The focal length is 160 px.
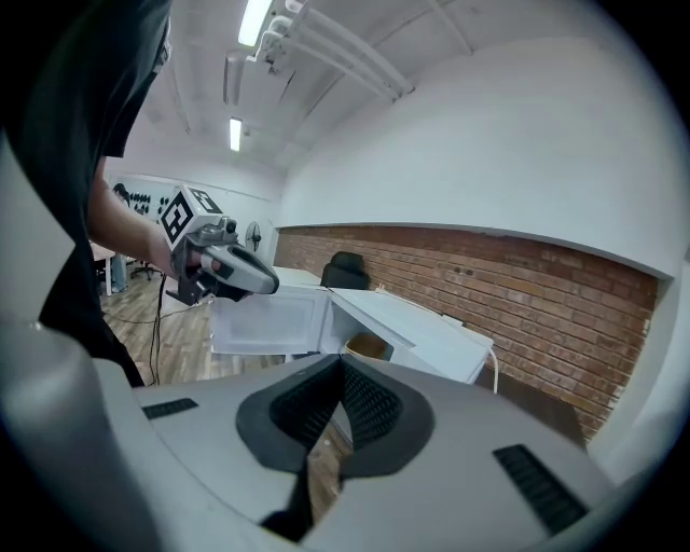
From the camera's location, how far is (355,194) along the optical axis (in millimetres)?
1433

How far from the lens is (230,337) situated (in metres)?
0.404

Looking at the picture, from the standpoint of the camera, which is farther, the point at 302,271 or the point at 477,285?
the point at 302,271

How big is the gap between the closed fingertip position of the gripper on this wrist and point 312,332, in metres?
0.453

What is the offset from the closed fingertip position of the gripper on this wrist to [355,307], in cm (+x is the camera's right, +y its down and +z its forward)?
(3.4, 3.3, 31.6)

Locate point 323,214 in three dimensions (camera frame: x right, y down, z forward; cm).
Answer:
(-25.2, -74.0, 188.7)

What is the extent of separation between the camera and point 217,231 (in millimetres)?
194

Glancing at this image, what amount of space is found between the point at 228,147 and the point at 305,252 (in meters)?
3.837

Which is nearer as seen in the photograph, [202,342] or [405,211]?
[405,211]

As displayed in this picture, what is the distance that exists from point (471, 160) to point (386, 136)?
876 millimetres

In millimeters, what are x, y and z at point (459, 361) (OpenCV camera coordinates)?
(193, 146, 221)

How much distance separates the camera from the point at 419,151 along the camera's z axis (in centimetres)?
89.9

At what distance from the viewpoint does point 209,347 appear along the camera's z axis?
1159mm

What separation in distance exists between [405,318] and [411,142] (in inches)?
49.98

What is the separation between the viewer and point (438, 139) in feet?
2.569

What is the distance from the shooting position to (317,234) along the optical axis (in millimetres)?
2264

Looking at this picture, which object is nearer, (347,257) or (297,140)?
(347,257)

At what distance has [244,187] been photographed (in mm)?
3518

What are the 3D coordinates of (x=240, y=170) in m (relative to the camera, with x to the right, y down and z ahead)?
(-2.692, -2.708, 3.368)

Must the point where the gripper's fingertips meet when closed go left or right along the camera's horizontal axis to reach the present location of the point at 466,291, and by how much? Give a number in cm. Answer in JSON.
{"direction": "right", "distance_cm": 65.8}

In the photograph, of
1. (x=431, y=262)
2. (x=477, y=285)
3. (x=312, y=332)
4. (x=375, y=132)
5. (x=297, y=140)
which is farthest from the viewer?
(x=297, y=140)

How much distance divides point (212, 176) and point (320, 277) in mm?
4015

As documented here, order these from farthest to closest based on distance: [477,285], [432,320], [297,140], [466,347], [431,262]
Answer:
[297,140], [431,262], [477,285], [432,320], [466,347]

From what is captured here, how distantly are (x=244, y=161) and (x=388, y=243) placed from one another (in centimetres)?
456.0

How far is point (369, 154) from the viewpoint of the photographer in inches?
52.54

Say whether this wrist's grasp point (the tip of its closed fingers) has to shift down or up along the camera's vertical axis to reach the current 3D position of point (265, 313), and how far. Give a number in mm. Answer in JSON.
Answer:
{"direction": "down", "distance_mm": 59}

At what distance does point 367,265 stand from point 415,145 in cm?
102.0
